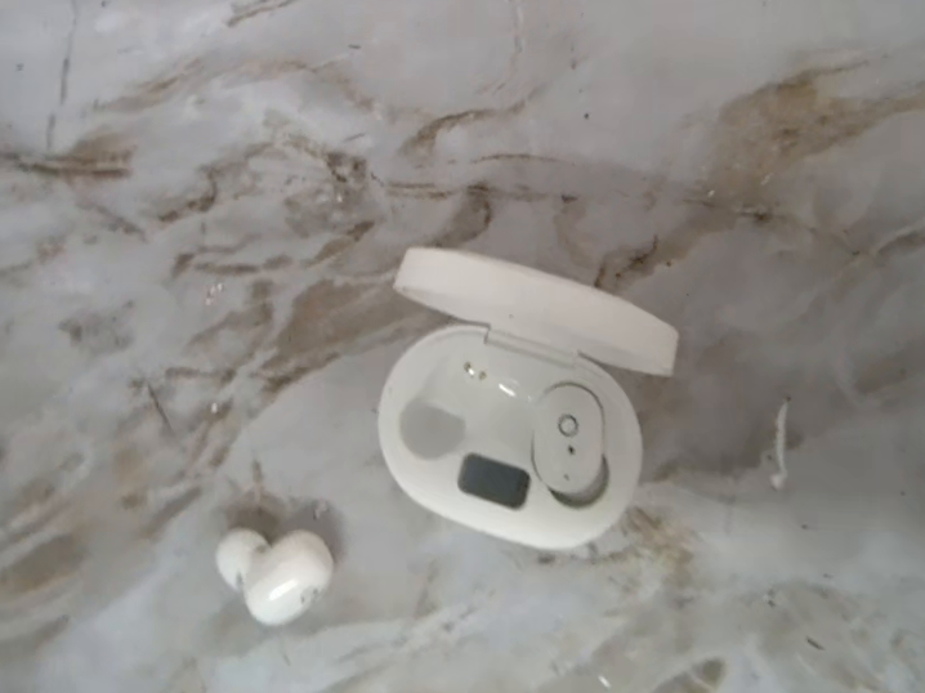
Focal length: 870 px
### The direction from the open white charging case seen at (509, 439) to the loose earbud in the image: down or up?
Down

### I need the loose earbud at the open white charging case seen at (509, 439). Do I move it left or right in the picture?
Right

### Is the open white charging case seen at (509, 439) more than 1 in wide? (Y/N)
Y

